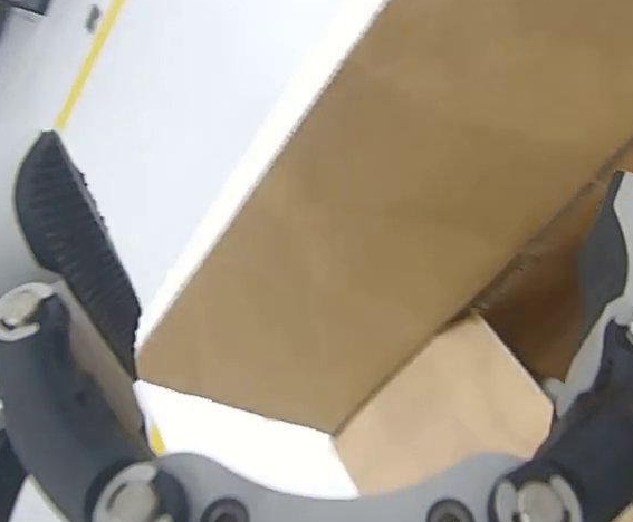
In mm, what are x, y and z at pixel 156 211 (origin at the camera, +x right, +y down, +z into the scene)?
(-531, -165, 1797)

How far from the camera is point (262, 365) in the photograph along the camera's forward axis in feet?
0.884

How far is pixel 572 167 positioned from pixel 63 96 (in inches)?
98.27

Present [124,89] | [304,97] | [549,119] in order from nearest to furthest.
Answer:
[549,119] → [304,97] → [124,89]

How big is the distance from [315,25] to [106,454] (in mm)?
1423

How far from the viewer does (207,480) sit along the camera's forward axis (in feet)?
0.227

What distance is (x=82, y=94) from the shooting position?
2.167 m

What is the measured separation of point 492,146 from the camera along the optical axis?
0.201 metres

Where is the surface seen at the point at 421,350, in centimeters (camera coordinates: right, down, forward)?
(5.2, 4.4, 27.6)

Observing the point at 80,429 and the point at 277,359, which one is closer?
the point at 80,429

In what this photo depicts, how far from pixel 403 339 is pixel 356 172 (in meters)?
0.100

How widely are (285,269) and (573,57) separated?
0.463 feet

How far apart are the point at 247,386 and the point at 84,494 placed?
0.210m

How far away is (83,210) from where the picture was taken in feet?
0.366

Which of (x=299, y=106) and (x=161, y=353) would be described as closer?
(x=161, y=353)

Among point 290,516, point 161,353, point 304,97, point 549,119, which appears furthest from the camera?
point 304,97

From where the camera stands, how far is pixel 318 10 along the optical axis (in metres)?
1.329

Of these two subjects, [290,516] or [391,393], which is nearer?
[290,516]

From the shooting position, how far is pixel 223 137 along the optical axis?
157.6 centimetres

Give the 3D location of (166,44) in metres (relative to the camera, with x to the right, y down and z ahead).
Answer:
(-0.532, -0.753, 1.785)

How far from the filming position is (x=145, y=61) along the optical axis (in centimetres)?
186.3

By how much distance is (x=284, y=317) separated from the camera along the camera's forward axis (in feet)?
0.818

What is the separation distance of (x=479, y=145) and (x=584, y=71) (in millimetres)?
47
